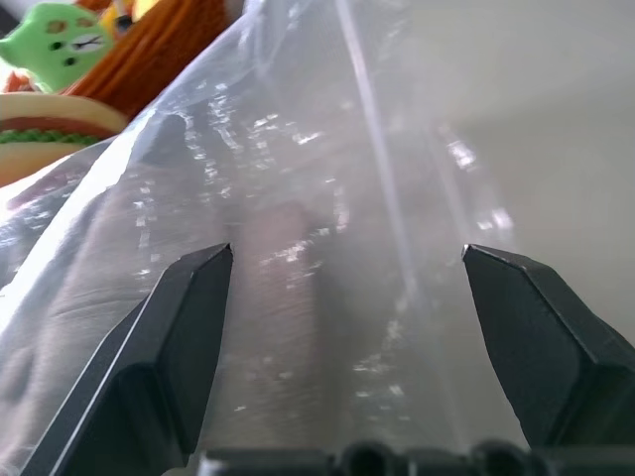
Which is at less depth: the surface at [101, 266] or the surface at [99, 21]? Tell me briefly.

The surface at [101, 266], it seems.

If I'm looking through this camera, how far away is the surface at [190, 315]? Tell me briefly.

Its depth is about 3 in.

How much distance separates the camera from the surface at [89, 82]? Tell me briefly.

9 in, roughly.

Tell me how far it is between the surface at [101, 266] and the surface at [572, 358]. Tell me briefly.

Roughly 4 in.

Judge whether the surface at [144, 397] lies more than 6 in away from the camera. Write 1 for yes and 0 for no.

0

